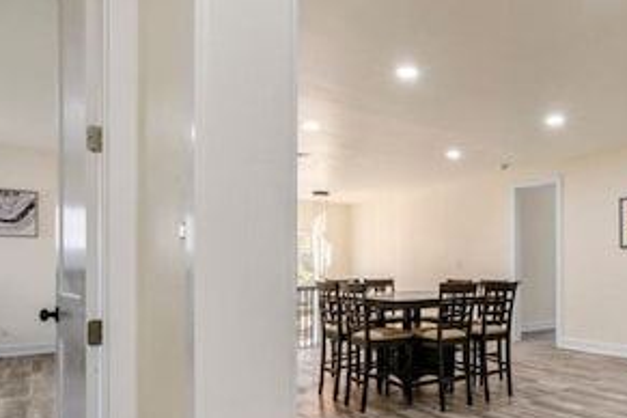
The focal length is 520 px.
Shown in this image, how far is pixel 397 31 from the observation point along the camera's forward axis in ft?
10.8

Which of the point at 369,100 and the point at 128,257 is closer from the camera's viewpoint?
the point at 128,257

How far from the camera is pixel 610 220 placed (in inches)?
218

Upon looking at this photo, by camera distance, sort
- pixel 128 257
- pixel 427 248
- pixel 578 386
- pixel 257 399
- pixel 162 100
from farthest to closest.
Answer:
pixel 427 248 > pixel 578 386 > pixel 128 257 > pixel 162 100 > pixel 257 399

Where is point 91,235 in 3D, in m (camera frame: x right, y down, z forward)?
(-0.65, 0.11, 1.88)

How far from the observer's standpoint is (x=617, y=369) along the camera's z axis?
4.55 metres

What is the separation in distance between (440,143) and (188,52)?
16.4 ft

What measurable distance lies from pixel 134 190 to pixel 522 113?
3.78 m

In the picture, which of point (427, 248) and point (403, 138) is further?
point (427, 248)

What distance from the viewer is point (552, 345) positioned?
20.4ft

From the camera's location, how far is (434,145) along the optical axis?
5.96m

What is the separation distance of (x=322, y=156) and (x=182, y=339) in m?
5.65

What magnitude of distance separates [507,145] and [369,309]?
3067 millimetres

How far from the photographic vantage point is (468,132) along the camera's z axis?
5.35 m

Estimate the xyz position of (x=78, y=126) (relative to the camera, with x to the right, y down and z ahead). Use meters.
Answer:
(-0.76, -0.26, 2.15)

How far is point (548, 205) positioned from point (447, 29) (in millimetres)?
6089

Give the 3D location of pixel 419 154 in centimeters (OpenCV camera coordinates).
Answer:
(135, -65, 640)

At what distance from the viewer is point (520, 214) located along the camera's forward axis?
24.0 feet

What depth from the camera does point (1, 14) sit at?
12.8 feet

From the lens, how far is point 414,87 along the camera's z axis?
4.18 metres

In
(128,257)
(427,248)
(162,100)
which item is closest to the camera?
(162,100)

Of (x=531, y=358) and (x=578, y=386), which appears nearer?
(x=578, y=386)

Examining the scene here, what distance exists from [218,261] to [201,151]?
0.20m
